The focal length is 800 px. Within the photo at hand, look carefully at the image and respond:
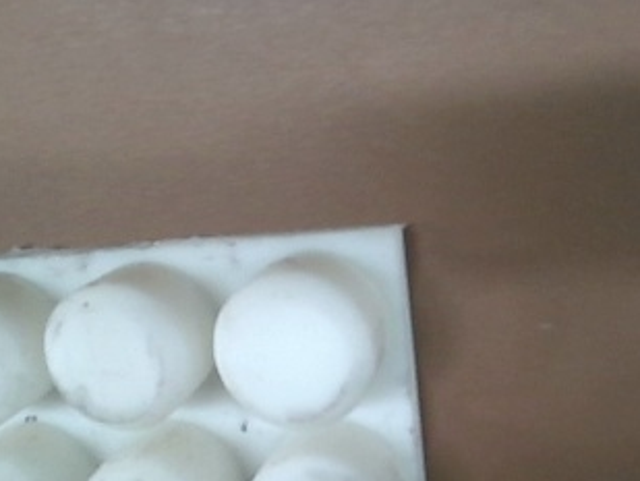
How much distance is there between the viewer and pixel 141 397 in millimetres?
133

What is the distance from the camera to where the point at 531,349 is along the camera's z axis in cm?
13.9

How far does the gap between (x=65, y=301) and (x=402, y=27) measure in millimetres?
72

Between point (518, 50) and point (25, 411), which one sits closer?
point (518, 50)

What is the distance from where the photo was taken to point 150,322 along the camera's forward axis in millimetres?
132

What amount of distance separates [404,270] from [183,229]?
4.2cm

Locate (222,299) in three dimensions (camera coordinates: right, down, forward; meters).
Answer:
(-0.018, 0.011, 0.146)

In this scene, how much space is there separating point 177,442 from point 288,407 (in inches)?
1.18

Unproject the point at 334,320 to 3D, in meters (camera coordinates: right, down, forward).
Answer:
(0.002, 0.012, 0.124)

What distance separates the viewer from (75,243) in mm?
156

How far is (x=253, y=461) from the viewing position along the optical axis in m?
0.15

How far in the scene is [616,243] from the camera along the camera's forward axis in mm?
133

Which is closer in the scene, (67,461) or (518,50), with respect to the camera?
(518,50)

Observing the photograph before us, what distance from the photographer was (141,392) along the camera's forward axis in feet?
0.43

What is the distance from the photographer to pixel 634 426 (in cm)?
13.8

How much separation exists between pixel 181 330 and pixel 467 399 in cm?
5.3

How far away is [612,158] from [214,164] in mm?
68

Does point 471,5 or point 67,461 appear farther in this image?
point 67,461

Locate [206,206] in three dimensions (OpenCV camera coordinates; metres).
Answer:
(-0.021, -0.006, 0.148)

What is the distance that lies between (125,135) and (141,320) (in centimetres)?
3.7

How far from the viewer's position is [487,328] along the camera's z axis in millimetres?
140
